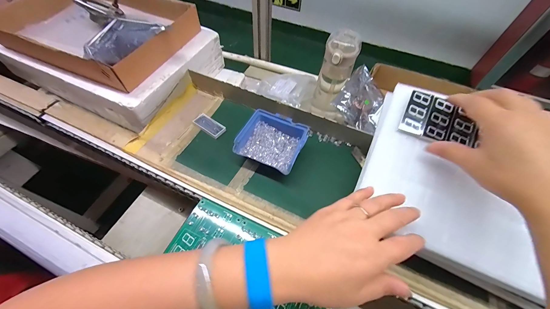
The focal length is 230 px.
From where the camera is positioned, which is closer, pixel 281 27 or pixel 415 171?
pixel 415 171

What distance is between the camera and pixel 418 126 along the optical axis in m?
0.305

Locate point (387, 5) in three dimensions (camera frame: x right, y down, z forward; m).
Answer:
(0.878, -1.160, 1.813)

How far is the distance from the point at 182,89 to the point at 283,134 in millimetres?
240

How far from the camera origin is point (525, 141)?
0.648 feet

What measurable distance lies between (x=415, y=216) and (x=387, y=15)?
2119mm

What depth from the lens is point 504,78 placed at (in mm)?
1627

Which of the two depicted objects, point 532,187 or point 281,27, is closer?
point 532,187

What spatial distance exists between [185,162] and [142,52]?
0.747ft

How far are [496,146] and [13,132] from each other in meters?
1.054

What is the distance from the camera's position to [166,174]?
38.8 centimetres

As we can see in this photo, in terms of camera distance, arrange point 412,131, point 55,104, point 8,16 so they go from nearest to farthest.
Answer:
point 412,131, point 55,104, point 8,16

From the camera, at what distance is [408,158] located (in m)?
0.303

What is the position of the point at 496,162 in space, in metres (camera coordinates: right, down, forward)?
(0.202, 0.008, 0.212)

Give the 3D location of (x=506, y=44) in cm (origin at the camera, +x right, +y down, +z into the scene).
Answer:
(142.7, -67.8, 143.4)

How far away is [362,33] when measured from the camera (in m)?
1.963

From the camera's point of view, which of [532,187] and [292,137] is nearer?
[532,187]

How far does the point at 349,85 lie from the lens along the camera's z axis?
505 millimetres

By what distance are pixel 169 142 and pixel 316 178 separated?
27.2 cm

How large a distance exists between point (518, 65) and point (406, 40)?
0.731 metres

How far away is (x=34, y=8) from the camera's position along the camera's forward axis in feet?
1.782

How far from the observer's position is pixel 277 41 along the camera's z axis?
6.862 ft

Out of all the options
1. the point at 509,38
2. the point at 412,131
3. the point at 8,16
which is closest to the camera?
the point at 412,131
